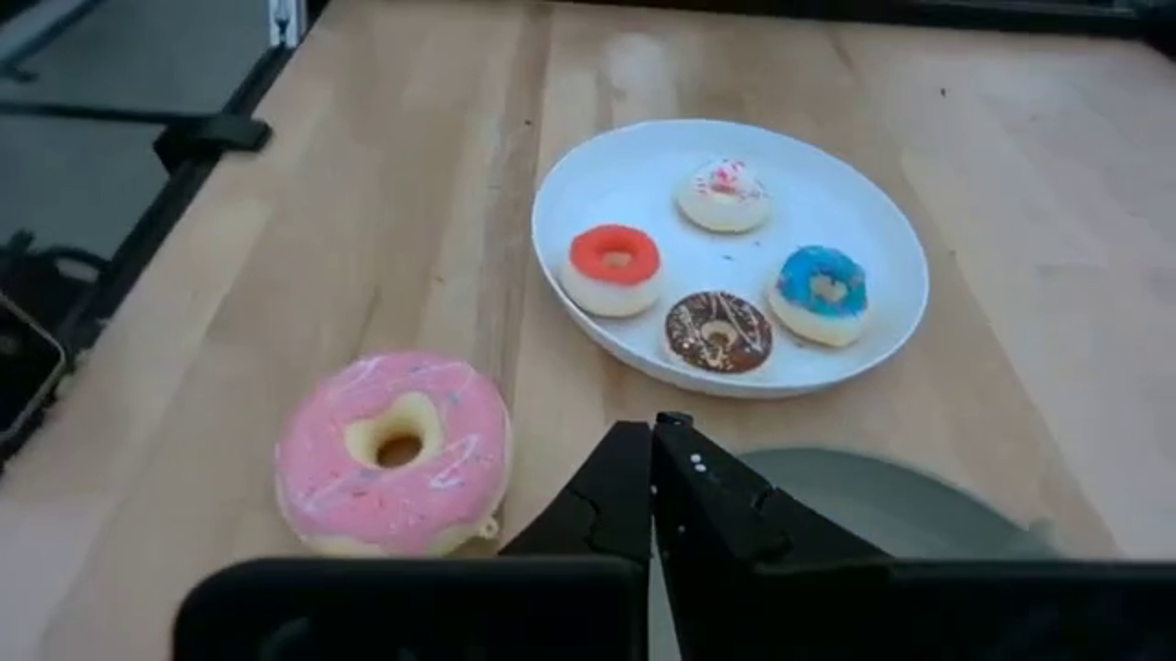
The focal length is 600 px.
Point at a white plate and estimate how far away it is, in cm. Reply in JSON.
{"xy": [866, 202], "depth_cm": 31.9}
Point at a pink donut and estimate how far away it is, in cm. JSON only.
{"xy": [392, 450], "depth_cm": 21.6}
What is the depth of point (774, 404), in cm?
25.4
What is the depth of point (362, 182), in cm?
33.5
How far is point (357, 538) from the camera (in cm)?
18.3
